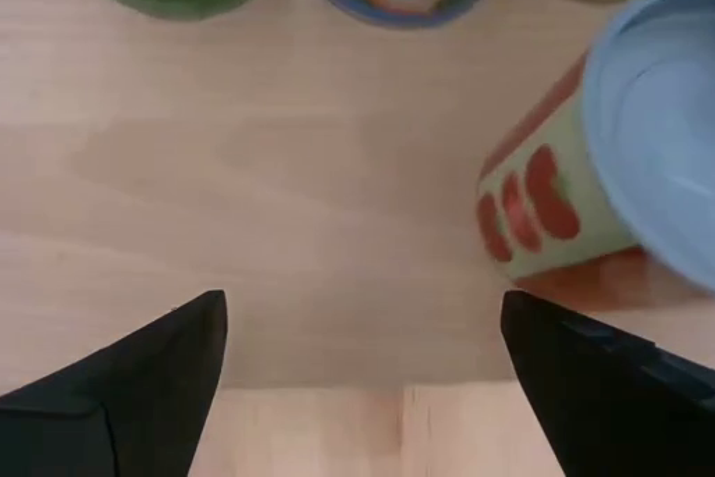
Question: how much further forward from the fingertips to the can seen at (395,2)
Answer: The can seen at (395,2) is 57 mm ahead.

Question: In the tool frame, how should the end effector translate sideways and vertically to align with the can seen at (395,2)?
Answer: It's 10 mm right and 73 mm up.

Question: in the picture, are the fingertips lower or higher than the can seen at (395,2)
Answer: In the picture, the fingertips appear lower than the can seen at (395,2).

